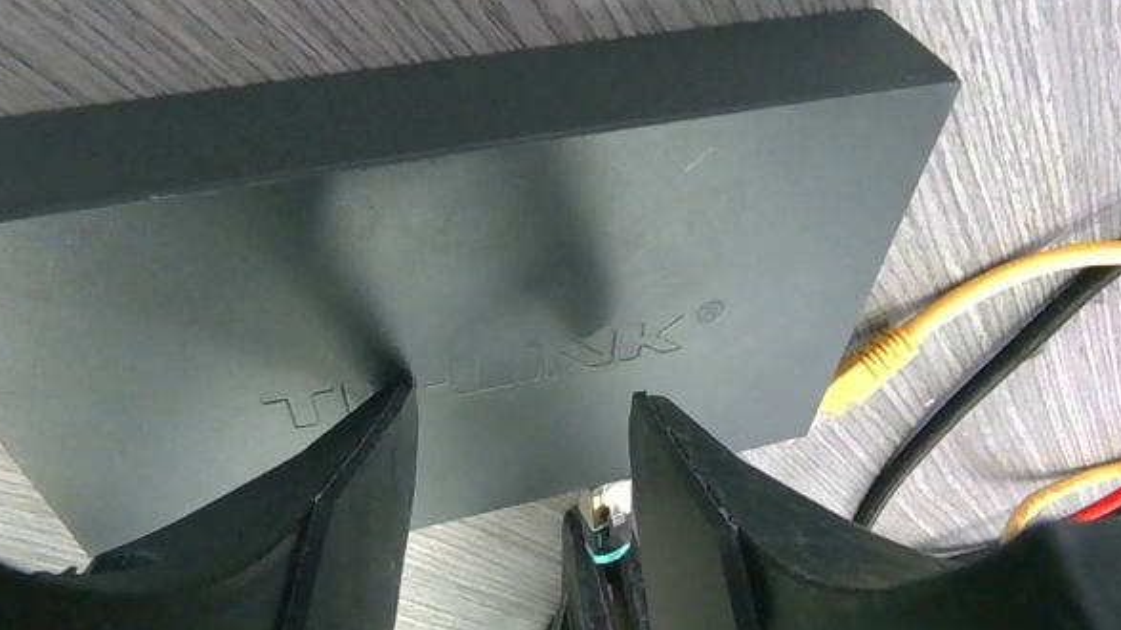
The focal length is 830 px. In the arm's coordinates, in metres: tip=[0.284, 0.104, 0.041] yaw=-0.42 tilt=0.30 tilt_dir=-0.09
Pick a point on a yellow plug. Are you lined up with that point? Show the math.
Yellow plug: pixel (887, 354)
Spot straight below the gripper: (508, 378)
Gap right in the picture ~ 0.106 m
Gap up in the picture ~ -0.042 m, ignoring height (the point only appears above the landing spot because of the viewpoint)
Picture right, in the arm's axes = (cos(yaw), sin(yaw)) = (cos(-0.42), sin(-0.42)) = (0.913, -0.408)
Picture up, in the arm's axes = (-sin(yaw), cos(yaw)) = (0.408, 0.913)
Move = gap right * picture right + gap up * picture up = 0.106 * (0.913, -0.408) + (-0.042) * (0.408, 0.913) = (0.080, -0.082) m
Goal = tip + move = (0.284, 0.104) + (0.080, -0.082) = (0.364, 0.022) m
Distance to move = sqrt(0.080**2 + (-0.082)**2) = 0.115 m
Lined up (within 0.02 m)? 0.115 >= 0.02, so no
